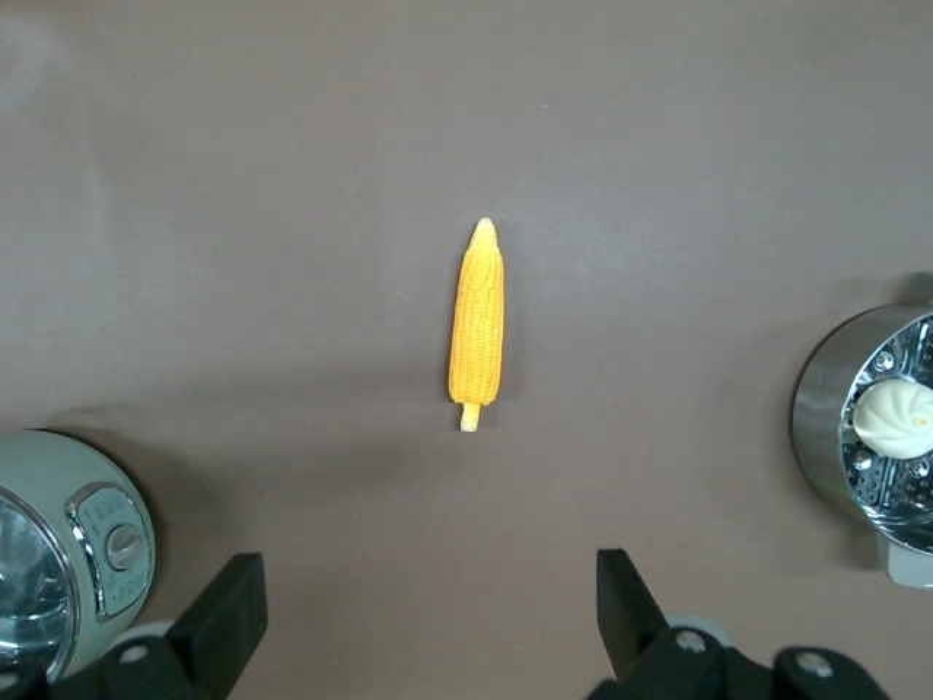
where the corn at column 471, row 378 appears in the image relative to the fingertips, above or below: above
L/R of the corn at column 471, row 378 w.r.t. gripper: right
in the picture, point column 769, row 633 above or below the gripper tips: below
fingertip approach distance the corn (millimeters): 386
